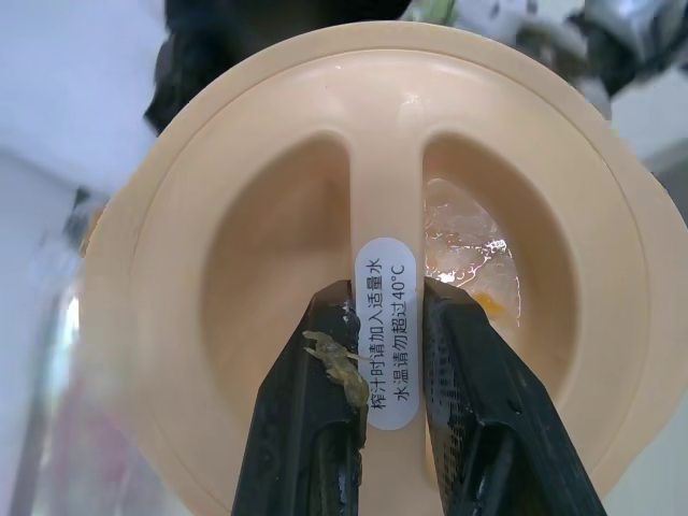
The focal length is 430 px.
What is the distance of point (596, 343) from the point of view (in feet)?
0.325

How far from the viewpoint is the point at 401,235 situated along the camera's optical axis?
93 mm

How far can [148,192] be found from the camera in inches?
3.82

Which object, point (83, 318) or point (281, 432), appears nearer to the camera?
point (281, 432)

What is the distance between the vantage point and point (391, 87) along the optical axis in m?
0.101

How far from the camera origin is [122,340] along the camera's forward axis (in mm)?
94

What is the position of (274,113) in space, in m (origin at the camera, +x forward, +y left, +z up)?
(0.101, 0.016, 0.035)

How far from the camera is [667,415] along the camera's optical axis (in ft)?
0.316

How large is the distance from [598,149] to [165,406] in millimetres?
117

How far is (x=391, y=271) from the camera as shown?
0.091 m

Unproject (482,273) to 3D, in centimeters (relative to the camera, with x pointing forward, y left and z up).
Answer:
(11.4, -3.8, -0.4)

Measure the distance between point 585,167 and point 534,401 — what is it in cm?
6.5

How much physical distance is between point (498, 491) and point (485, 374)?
1.7cm

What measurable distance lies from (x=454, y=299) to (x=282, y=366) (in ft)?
0.117

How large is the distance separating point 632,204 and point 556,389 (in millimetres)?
47

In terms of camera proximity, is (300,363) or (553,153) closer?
(300,363)

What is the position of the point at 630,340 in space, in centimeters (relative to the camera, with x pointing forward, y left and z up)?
(9.9, -6.9, -1.9)

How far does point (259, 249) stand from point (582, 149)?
8.3 cm

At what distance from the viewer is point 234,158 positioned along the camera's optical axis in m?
0.099

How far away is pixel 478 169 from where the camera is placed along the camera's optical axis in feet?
0.350

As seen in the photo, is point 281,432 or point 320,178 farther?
point 320,178
